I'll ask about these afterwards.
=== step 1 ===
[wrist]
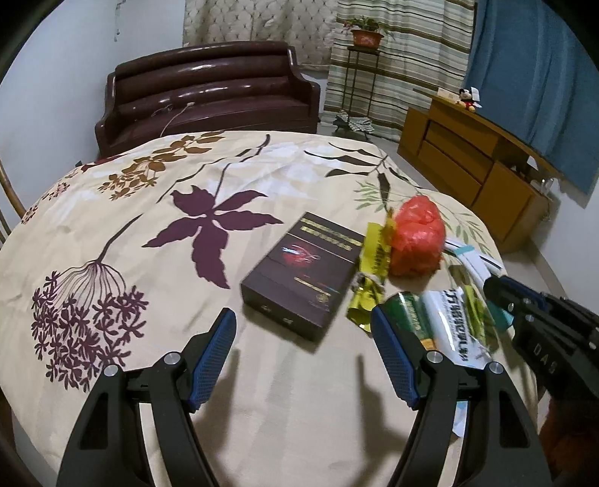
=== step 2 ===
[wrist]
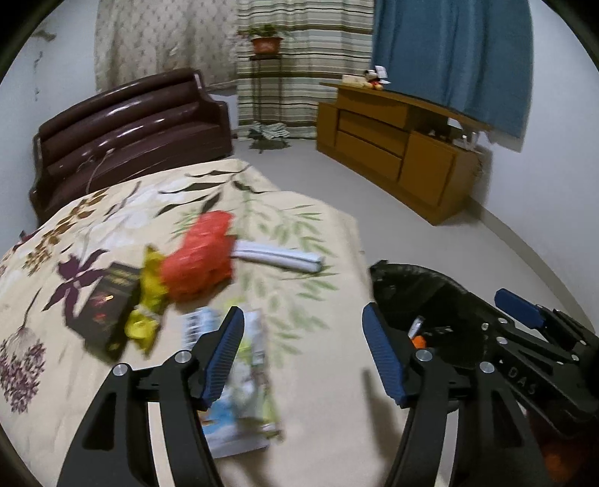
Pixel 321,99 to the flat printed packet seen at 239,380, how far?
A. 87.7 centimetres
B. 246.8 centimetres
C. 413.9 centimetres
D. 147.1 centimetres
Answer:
B. 246.8 centimetres
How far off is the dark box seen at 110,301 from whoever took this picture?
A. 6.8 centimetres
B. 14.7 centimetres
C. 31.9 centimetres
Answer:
B. 14.7 centimetres
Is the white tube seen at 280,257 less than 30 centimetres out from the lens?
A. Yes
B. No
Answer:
A. Yes
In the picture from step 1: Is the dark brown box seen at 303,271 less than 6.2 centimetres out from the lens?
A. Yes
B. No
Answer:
B. No
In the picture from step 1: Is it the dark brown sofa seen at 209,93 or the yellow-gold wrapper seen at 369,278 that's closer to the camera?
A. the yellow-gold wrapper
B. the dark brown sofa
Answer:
A. the yellow-gold wrapper
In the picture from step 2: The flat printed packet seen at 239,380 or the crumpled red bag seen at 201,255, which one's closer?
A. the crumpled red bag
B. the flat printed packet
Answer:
B. the flat printed packet
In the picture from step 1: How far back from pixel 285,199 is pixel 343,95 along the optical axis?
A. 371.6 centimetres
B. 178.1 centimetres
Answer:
B. 178.1 centimetres
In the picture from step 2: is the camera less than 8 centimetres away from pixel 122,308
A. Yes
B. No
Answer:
B. No
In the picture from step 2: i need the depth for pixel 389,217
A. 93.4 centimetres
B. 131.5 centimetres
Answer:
B. 131.5 centimetres
